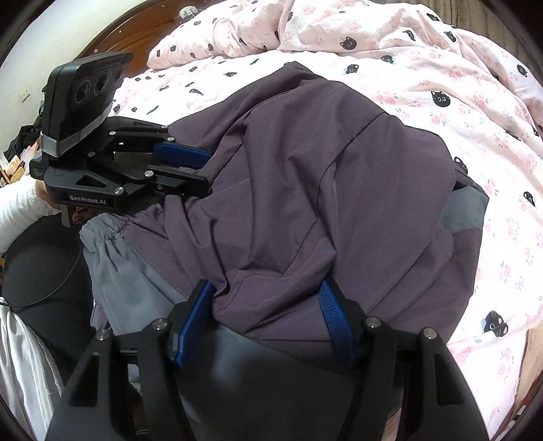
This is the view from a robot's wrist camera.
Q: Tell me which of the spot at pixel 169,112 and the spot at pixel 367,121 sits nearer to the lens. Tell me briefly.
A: The spot at pixel 367,121, it seems.
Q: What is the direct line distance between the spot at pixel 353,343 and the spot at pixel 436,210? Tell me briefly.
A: About 8.7 centimeters apart.
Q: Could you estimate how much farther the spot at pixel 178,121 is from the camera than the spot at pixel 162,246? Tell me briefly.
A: 8.0 centimeters more distance.
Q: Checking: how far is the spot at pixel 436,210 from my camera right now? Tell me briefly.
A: Around 8.9 centimeters.
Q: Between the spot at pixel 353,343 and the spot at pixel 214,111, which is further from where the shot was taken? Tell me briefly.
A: the spot at pixel 214,111
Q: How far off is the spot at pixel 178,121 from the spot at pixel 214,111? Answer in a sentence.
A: It comes to 5.3 centimeters.
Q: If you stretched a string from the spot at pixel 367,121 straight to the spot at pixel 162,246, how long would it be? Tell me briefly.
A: Close to 15.6 centimeters.
